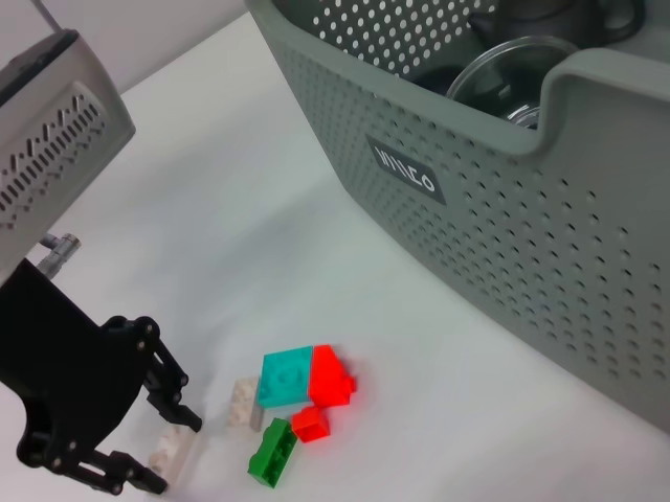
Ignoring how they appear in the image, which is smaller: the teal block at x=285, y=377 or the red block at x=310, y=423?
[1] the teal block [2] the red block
2

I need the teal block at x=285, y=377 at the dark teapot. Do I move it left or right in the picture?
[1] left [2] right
2

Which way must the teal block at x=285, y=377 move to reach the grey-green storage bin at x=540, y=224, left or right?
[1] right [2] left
1

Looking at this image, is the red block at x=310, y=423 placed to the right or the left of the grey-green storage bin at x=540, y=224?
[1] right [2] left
2

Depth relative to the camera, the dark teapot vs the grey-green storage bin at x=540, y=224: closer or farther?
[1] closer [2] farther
2

